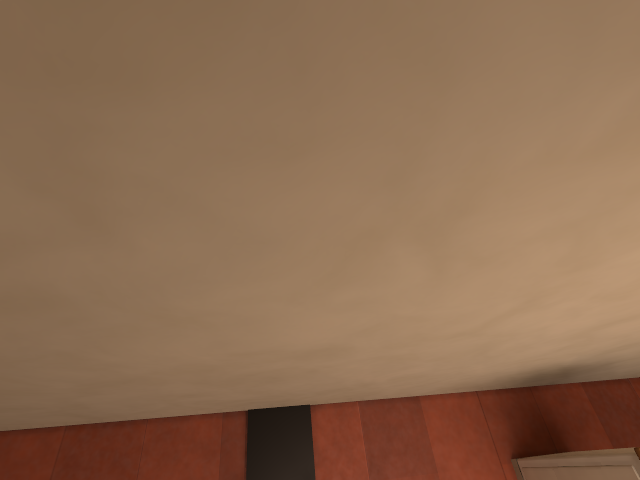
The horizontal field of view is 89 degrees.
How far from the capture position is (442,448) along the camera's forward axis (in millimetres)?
2402

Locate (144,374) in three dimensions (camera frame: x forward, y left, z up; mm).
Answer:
(1361, 730, -560)

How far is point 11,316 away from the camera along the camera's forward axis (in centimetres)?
82.3

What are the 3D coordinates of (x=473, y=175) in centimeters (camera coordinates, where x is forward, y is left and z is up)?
(56.2, -26.4, 11.1)

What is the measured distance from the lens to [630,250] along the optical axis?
2.800 ft

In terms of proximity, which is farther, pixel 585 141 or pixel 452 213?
pixel 452 213

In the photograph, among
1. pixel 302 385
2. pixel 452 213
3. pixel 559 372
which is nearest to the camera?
pixel 452 213

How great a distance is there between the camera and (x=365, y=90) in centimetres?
41.4

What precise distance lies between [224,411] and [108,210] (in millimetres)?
2194

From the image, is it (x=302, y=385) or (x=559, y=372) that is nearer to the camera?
(x=302, y=385)

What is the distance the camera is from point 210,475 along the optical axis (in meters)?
2.122

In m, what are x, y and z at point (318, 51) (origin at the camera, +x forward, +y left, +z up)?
(0.369, 0.002, 0.213)

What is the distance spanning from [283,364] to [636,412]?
3.259 m

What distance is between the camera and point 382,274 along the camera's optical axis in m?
0.830

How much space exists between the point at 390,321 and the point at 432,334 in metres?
0.279

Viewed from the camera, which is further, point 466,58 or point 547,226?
point 547,226

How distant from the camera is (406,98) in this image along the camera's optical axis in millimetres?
428

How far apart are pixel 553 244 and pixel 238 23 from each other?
82.2 cm

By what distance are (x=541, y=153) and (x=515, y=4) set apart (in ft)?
0.866

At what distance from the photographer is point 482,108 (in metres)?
0.452

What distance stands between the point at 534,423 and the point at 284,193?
310.4cm

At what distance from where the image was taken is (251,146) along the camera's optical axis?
46.7 cm

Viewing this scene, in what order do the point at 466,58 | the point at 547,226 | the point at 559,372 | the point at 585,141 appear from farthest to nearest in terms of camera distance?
the point at 559,372 → the point at 547,226 → the point at 585,141 → the point at 466,58
